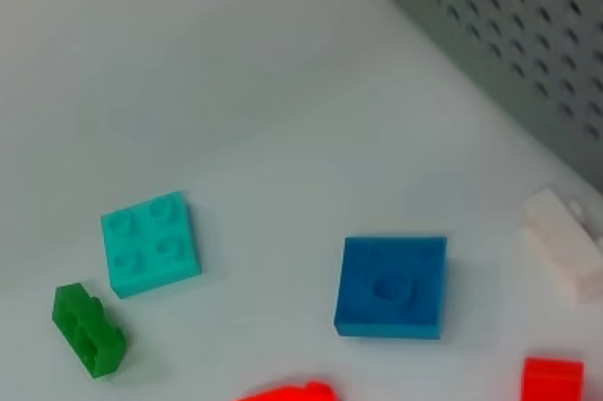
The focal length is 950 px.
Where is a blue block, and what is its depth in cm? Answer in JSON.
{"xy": [392, 280], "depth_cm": 30.1}
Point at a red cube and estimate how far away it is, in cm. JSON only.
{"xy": [550, 382], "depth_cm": 27.1}
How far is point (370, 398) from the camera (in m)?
0.299
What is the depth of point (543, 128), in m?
0.295
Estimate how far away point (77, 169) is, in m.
0.376
